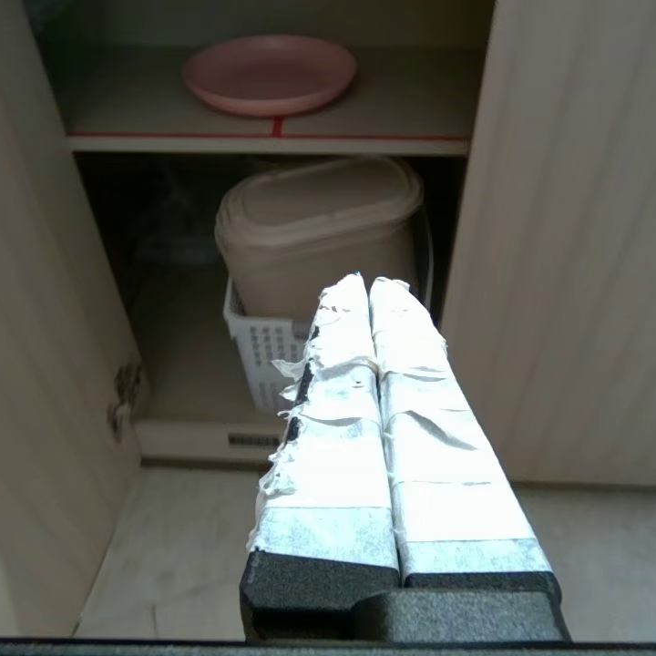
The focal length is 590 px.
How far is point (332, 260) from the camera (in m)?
0.682
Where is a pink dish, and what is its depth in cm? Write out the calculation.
Position in the image: (270, 72)
Edge pixels: (183, 76), (355, 76)
Size in pixels = 355 - 183 = 172 px
True size: about 19.2 cm
Distance = focal length * true size / size in pixels = 590 * 19.2 / 172 = 65.9 cm
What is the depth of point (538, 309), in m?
0.588
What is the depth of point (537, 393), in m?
0.676
